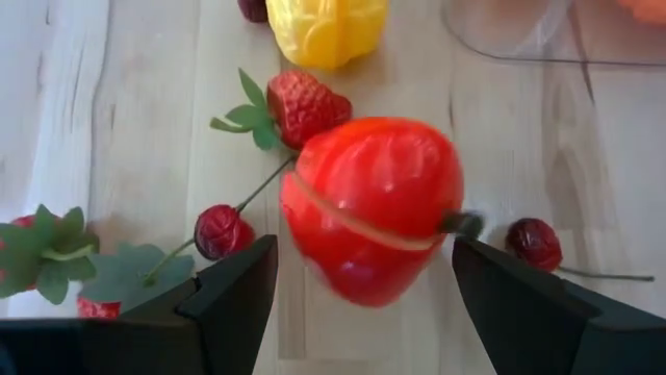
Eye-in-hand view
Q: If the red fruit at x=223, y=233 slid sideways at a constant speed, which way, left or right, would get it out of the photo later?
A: Right.
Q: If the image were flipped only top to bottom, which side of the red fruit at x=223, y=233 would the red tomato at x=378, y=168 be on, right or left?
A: Right.
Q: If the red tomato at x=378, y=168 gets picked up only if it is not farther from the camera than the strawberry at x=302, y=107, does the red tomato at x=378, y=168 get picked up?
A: Yes.
